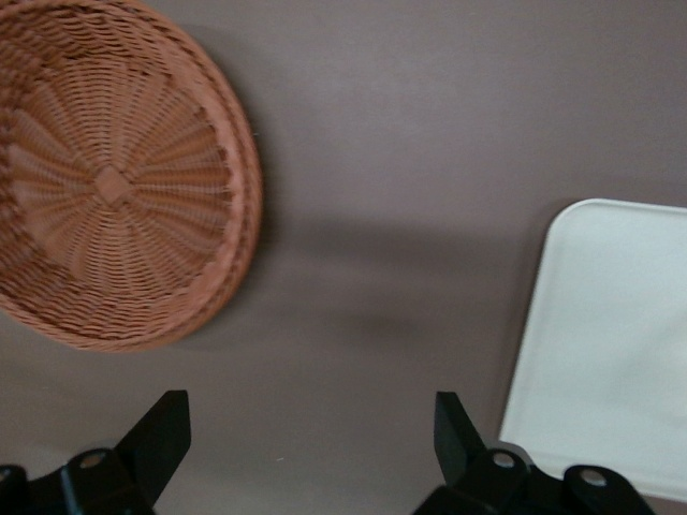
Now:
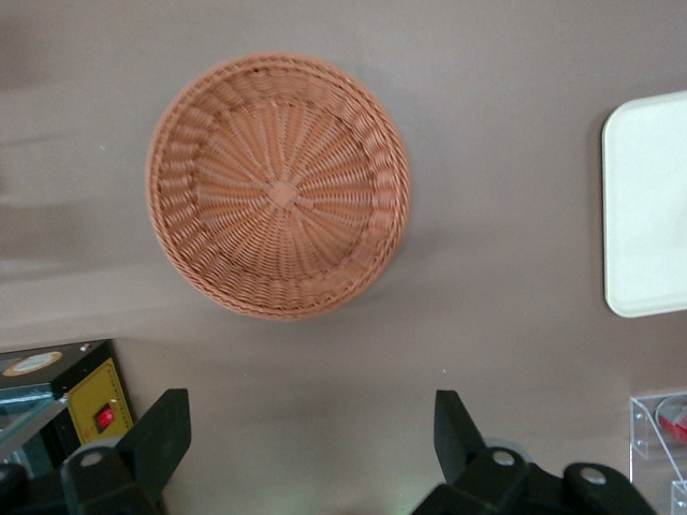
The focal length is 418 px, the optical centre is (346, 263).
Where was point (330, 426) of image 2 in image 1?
hidden
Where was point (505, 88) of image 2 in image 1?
[432, 128]
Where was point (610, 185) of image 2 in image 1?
[543, 297]
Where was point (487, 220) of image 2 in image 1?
[372, 295]
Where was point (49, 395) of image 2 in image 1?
out of view
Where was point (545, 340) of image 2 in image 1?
[413, 463]
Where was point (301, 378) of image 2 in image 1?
[107, 413]
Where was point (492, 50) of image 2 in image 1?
[426, 72]
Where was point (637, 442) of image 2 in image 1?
out of view
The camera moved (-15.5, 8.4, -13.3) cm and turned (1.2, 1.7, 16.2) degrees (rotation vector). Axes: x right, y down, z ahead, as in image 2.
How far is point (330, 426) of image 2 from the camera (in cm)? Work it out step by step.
Same point in image 1: hidden, so can't triangulate
Depth ≈ 59.5 cm
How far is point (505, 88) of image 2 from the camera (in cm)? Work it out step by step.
Same point in image 1: (432, 128)
Lens distortion: small
Corrected for the turn = (432, 128) rotated by (-1.2, -1.7, -16.2) degrees = (379, 121)
Parallax in x = 379 - 505 = -126 px
Pixels from centre = 379 - 346 = 33 px
Depth = (focal length · move right - pixels from centre · move ahead) / parallax = (418 · (-15.5) - 33 · (-13.3)) / (-126) = (-6479 - (-438.9)) / (-126) = -6040.1 / (-126) = 47.9 cm
